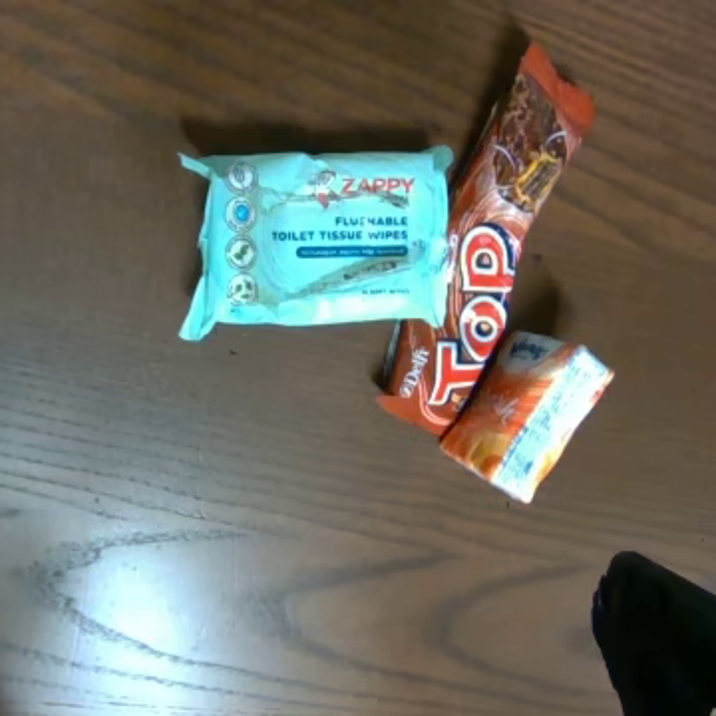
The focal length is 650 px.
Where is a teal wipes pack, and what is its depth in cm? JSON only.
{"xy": [327, 225], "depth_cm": 27.4}
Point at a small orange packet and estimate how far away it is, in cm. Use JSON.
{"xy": [547, 378], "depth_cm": 28.5}
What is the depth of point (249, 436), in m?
0.315
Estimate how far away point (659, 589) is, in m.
0.081
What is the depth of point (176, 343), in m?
0.299
